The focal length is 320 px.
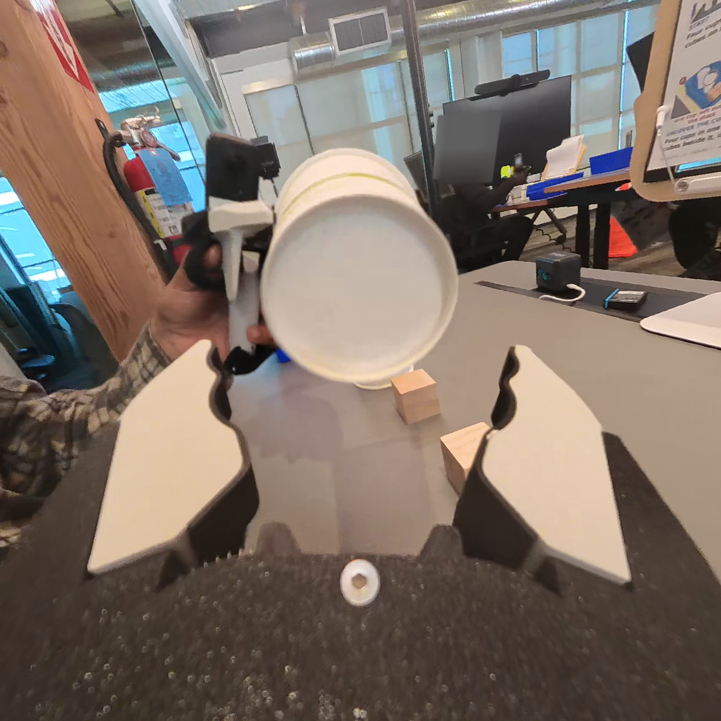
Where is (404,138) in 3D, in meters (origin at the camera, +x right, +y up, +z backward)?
(0.683, 3.397, -4.920)

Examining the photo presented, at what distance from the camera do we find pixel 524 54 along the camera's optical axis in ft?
15.765

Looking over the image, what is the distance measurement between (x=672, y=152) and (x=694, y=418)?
0.969ft

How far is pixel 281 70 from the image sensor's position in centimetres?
420.8

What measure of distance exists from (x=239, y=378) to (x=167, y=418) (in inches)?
20.83

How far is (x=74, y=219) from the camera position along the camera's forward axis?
0.667 meters

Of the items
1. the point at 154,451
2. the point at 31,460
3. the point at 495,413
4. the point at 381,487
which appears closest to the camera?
the point at 154,451

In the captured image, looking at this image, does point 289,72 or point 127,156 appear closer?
point 127,156

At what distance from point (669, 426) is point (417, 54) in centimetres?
145.2

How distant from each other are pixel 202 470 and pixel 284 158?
5552mm

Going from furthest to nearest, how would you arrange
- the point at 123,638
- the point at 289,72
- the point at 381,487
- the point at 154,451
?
the point at 289,72 > the point at 381,487 > the point at 154,451 > the point at 123,638

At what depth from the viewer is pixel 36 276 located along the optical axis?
3.929 meters

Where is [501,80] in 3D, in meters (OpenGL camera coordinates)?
(1.611, 3.166, -3.630)

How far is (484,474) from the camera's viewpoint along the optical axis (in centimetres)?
7.0

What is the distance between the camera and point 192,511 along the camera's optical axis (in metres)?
0.063

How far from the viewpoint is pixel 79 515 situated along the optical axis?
0.202ft

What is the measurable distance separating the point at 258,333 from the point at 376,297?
0.609 feet

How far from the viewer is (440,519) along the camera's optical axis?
23.5 cm

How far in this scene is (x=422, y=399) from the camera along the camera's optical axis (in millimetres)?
335

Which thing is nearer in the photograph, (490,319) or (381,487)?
(381,487)

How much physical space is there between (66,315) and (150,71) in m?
2.845

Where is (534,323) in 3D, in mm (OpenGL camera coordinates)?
(267, 57, -490)
